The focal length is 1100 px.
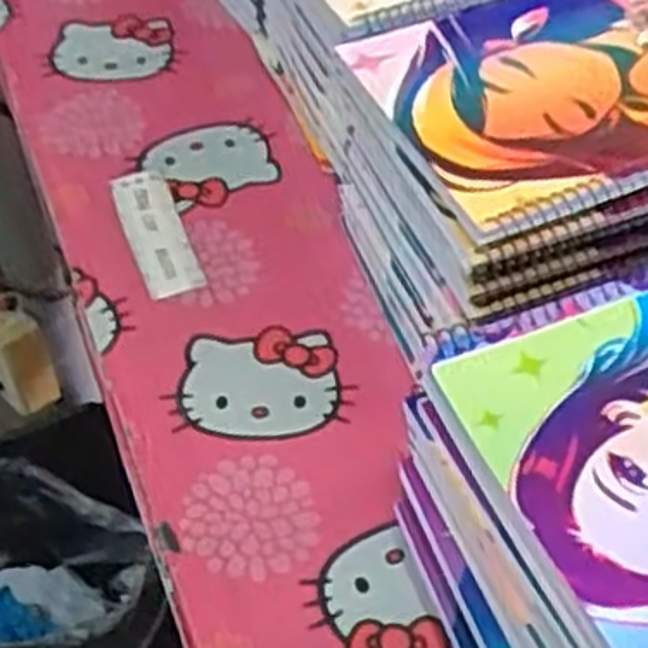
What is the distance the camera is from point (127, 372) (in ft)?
1.877

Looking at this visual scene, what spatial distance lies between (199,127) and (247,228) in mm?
99

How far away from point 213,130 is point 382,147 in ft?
0.632

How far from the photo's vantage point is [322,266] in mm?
620

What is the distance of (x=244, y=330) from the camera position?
587mm

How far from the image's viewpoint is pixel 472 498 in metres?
0.385

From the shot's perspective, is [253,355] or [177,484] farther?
[253,355]

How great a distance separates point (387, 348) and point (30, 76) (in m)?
0.349

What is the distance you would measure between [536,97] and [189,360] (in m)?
0.214

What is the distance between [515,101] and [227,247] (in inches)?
7.64

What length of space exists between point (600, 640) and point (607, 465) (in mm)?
64

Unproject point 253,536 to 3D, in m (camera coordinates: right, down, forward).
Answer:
(-0.032, 0.097, 0.497)

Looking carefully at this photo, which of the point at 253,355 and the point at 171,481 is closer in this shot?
the point at 171,481

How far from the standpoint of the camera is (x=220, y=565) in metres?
0.488

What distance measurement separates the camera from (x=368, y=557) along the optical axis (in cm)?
48.5

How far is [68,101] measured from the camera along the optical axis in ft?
2.439

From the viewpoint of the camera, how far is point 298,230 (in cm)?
64.4

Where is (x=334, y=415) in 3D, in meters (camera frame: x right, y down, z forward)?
(0.005, 0.046, 0.543)

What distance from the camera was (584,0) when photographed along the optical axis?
0.577 m

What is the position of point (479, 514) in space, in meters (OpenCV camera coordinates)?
(0.055, 0.067, 0.383)
